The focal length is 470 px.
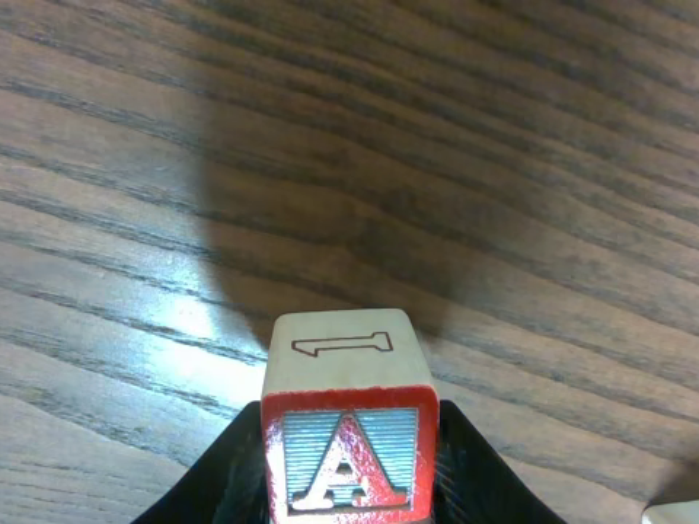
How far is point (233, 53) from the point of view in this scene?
8.7 cm

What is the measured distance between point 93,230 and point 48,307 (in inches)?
0.84

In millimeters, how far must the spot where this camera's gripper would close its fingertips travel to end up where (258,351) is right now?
26

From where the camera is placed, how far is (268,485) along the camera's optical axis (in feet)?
0.263

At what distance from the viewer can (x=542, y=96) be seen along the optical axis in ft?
0.305

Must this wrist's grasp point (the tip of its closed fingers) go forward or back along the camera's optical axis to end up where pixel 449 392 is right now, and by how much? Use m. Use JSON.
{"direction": "forward", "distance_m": 0.019}

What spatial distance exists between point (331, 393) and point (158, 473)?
70mm

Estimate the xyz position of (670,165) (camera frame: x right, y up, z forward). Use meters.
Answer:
(0.067, 0.020, 0.099)

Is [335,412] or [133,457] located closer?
[335,412]

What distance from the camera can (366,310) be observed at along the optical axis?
0.103 meters

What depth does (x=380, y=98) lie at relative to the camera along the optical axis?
0.091 meters

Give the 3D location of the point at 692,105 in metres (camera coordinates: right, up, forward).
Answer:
(0.069, 0.031, 0.095)

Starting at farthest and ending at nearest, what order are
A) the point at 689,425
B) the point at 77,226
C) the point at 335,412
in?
the point at 689,425 > the point at 77,226 > the point at 335,412

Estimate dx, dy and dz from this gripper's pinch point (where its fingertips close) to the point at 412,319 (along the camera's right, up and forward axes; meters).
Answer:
(0.017, 0.021, 0.012)

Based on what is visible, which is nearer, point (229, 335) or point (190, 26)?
point (190, 26)

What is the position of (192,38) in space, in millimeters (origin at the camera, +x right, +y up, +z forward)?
(-29, 41, 86)

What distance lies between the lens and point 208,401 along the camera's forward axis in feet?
0.365

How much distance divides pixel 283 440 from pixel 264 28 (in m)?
0.072

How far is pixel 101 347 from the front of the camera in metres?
0.105

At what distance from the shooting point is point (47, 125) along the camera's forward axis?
0.292 feet

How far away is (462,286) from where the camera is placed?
0.346ft

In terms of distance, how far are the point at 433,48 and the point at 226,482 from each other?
8.2 centimetres

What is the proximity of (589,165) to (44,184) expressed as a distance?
0.110m

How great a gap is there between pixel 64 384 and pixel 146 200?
0.163 ft

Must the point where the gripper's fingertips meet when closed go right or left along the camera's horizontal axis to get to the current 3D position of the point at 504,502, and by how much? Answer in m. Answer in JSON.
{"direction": "right", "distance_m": 0.022}

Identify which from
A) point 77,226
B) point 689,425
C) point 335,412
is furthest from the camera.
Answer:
point 689,425

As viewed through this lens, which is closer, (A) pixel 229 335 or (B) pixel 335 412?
(B) pixel 335 412
